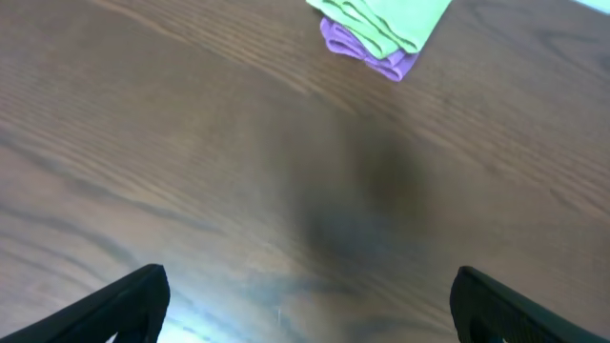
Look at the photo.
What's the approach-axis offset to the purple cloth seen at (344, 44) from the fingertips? ~0.328 m
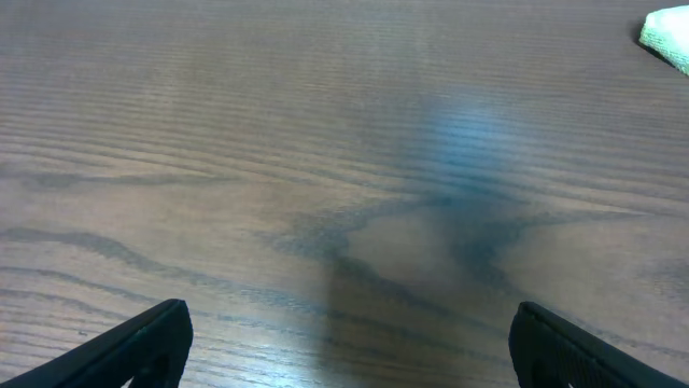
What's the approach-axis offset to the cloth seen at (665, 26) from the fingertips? ~0.195 m
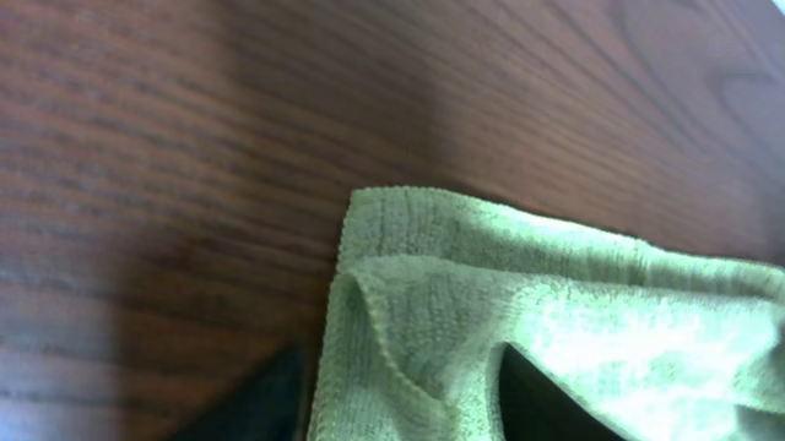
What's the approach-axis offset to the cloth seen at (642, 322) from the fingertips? ~0.049 m
